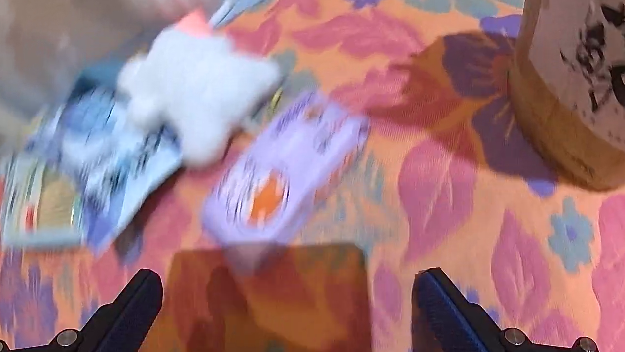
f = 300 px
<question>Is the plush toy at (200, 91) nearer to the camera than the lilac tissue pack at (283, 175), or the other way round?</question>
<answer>Pretty sure it's the lilac tissue pack.</answer>
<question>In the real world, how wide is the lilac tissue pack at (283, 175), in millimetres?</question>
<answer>40 millimetres</answer>
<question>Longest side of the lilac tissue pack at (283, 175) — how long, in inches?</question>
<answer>It measures roughly 3.2 inches.</answer>
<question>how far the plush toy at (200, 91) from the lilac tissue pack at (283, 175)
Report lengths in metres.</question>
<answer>About 0.069 metres.</answer>
